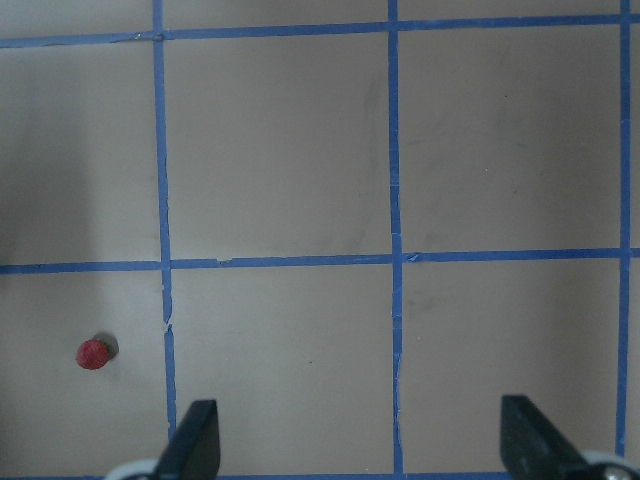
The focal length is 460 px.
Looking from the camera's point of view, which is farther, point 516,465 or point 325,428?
point 325,428

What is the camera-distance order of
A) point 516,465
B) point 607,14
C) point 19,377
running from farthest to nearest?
1. point 19,377
2. point 607,14
3. point 516,465

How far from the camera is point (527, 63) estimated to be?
1.542 feet

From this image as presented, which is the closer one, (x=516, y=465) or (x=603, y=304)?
(x=516, y=465)

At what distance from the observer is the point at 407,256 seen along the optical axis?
485 millimetres

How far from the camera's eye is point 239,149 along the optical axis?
482mm

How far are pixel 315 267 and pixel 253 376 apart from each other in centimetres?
13.5

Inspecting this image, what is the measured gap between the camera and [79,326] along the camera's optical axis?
496mm

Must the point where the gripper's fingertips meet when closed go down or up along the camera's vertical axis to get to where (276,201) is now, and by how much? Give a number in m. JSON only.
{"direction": "up", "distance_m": 0.100}

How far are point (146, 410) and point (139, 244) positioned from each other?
0.180 metres

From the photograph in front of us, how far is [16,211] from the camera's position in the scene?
490 mm

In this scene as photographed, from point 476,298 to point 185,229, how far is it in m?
0.314

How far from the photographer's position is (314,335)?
0.492 m

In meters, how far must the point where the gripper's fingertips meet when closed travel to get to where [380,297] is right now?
0.332

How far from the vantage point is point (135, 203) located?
1.599 ft

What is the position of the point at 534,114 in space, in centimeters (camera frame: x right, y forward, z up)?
(21.8, 47.3, 13.0)

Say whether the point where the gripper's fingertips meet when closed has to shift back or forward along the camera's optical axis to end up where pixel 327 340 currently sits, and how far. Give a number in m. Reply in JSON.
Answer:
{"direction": "forward", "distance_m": 0.332}

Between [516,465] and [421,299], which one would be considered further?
[421,299]

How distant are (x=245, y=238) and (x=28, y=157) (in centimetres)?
24.4

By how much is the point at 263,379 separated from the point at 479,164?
0.320m

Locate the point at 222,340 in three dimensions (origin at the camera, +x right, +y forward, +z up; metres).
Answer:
(-0.105, 0.494, -0.105)

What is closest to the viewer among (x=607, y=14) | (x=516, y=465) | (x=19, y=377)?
(x=516, y=465)

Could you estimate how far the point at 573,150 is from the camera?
47.5 cm

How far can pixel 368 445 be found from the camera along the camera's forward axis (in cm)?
49.8

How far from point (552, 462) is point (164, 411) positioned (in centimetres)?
46.6

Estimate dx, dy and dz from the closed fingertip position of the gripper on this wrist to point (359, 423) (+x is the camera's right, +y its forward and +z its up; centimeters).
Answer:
(2.9, 33.6, -13.7)

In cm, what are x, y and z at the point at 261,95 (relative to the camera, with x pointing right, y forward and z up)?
(-6.2, 47.8, 15.0)
